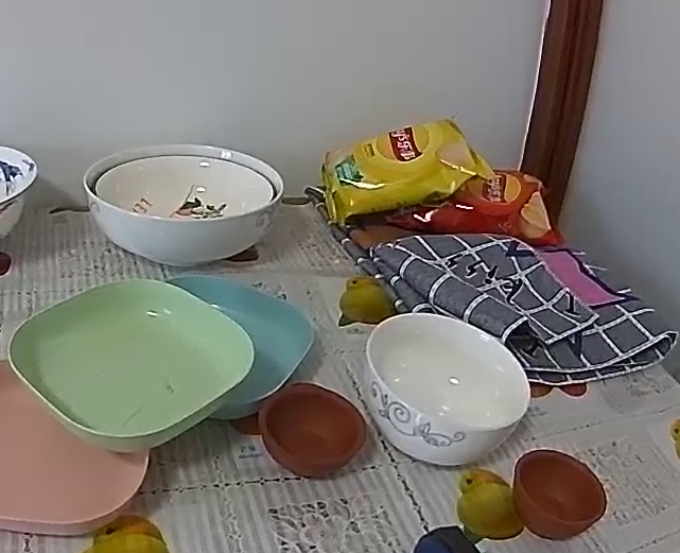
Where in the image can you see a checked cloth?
(512, 298)

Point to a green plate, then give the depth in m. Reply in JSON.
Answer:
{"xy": [131, 364], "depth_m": 0.419}

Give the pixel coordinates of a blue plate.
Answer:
[258,330]

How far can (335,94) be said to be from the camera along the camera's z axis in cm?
76.9

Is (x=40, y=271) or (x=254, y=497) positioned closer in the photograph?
(x=254, y=497)

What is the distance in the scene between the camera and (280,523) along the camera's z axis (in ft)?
1.227

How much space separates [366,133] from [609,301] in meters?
0.358

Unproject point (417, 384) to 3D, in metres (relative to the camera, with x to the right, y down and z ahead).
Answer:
(0.060, 0.078, 0.484)

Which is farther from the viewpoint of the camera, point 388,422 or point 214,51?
point 214,51

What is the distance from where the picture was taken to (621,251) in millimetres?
820

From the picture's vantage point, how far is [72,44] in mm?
616

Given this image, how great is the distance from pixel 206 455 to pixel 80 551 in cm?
10.9

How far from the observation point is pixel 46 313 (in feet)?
1.346

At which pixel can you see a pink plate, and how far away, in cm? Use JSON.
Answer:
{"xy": [35, 468], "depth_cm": 35.9}

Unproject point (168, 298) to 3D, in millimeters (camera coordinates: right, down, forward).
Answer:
(-122, 16, 455)

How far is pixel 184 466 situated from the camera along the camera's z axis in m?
0.397

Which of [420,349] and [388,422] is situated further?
[420,349]

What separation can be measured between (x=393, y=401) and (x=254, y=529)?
11.6 cm

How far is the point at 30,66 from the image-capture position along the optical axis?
60.6 centimetres

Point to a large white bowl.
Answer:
(184, 203)

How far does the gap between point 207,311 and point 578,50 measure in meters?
0.661

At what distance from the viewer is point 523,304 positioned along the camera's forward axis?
605 mm
